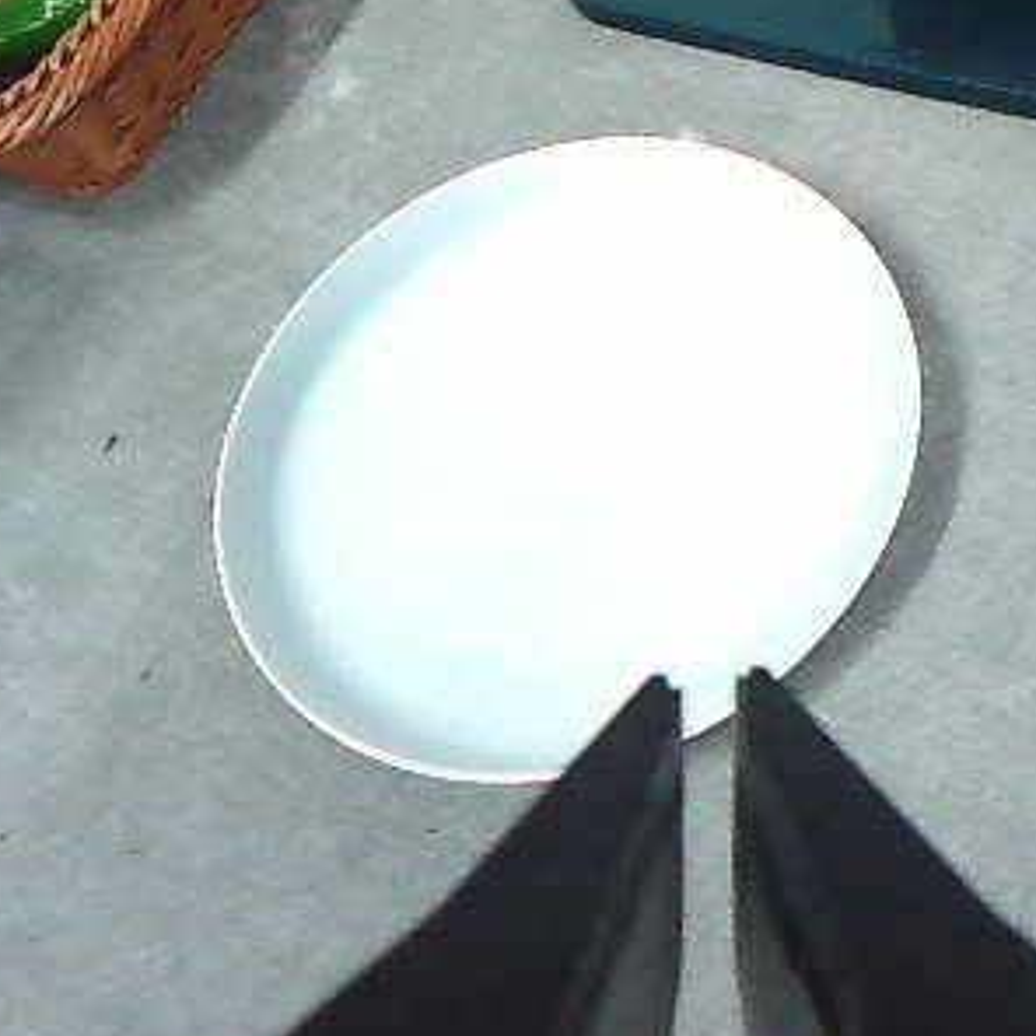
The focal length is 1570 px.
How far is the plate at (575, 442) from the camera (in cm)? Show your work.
Actual size: about 18.3 cm
Edges: (219, 561), (916, 350)
Apparent size = sqrt((916 - 219)^2 + (561 - 350)^2) = 728 px
Depth = focal length * actual size / apparent size = 1570 * 18.3 / 728 = 39.5 cm
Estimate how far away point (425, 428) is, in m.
0.424
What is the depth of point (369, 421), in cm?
42.9
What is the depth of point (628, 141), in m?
0.444
